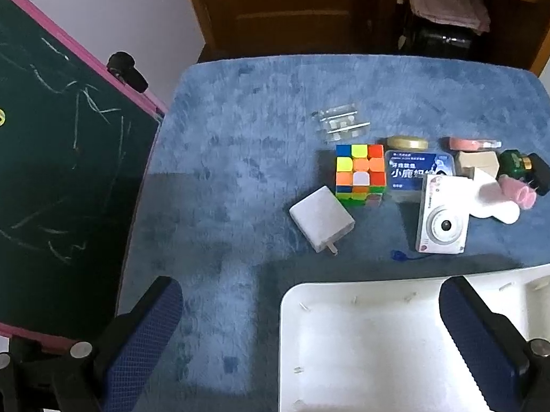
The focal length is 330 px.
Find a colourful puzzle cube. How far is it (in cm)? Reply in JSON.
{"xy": [361, 179], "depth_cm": 33.7}
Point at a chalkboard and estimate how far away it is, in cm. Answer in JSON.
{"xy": [26, 219], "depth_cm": 34.0}
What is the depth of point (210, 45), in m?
1.433
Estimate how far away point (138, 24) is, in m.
0.883
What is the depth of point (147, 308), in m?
0.089
